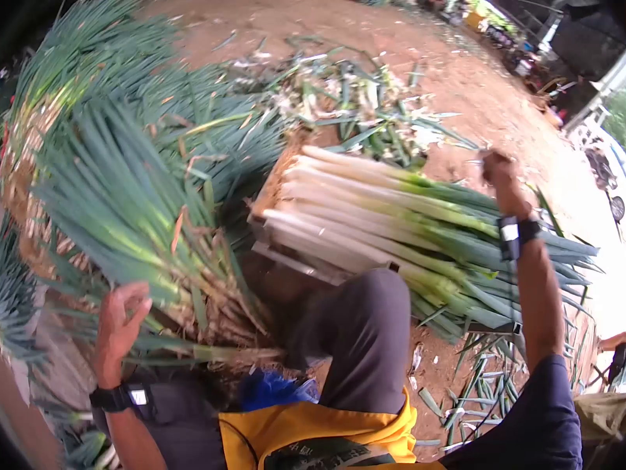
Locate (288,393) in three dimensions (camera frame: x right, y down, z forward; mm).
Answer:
(-79, 492, 634)

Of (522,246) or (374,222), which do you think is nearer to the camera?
(522,246)

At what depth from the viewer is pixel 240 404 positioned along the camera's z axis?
2.030 feet

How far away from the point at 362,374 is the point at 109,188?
2.359 feet

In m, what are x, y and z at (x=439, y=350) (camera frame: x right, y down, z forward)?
(0.504, 0.461, 0.783)

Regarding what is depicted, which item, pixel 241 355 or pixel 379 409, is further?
pixel 241 355

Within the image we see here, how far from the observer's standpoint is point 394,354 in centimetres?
33.0

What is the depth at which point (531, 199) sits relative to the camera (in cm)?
110.9

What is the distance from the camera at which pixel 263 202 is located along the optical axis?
1.722ft

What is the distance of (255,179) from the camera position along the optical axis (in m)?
0.738

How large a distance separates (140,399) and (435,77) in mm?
2367

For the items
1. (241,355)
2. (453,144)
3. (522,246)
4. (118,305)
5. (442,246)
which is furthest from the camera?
(453,144)

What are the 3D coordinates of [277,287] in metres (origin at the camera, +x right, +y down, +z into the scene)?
(-0.128, 0.186, 0.839)

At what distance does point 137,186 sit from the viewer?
0.495 meters

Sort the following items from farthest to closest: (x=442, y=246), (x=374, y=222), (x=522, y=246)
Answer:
(x=374, y=222)
(x=442, y=246)
(x=522, y=246)

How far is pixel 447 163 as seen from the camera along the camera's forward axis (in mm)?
1052

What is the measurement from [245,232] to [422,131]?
98.9 centimetres

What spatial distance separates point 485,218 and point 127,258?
2.803 feet

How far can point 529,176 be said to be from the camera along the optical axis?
1.212 meters

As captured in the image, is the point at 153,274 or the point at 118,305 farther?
the point at 153,274

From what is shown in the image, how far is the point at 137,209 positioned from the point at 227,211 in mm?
270

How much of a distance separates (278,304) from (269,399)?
1.133 feet

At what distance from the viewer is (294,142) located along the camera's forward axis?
57.7cm
